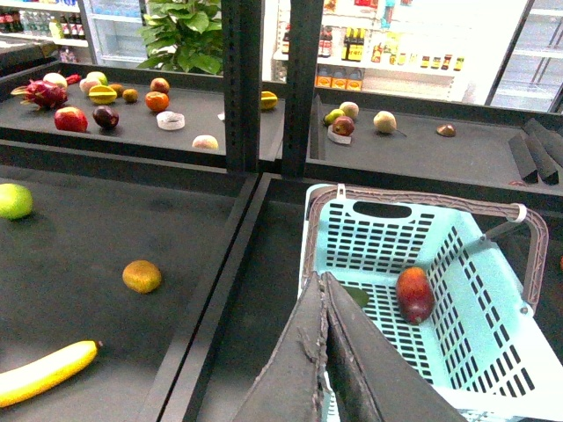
Order the mango seen at (413, 294) and the basket seen at (493, 333) by distance to the camera: which is closest? The nearer one is the basket.
Estimate the mango seen at (413, 294)'s real width, not how big it looks in the image. A rough figure will do. I'd put it at 6 cm.
Check the length of the mango seen at (413, 294). A rough figure will do. close to 10 cm
Give me the depth of the banana seen at (43, 374). A rough figure will do. 49 cm, roughly.
